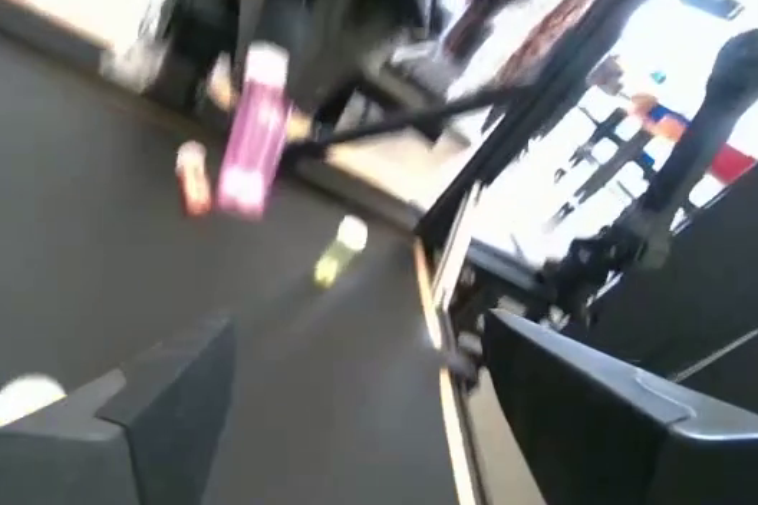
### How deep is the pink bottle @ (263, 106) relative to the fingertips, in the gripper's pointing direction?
roughly 11.4 cm

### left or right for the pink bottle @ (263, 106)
left

